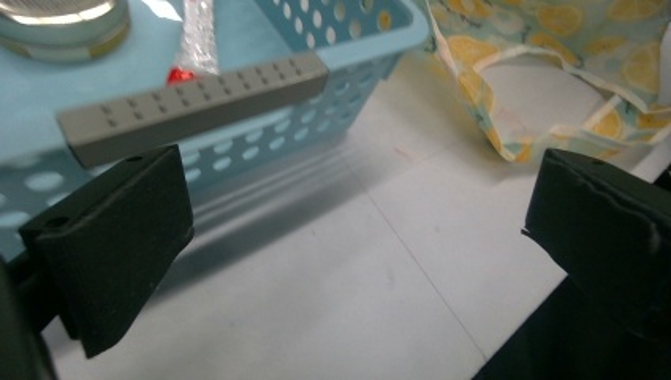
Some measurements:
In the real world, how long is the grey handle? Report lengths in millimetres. around 80 mm
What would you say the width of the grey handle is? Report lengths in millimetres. around 16 mm
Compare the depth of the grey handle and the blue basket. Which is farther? the blue basket
